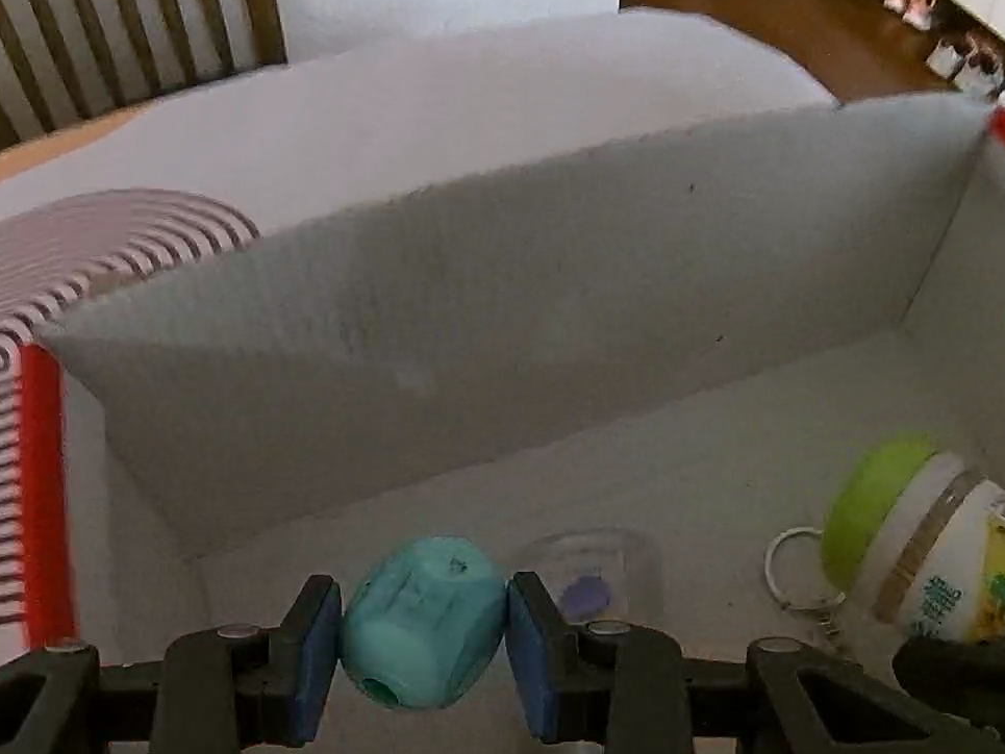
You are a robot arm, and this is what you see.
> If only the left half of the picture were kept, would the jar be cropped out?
yes
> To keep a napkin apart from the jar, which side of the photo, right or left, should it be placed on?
left
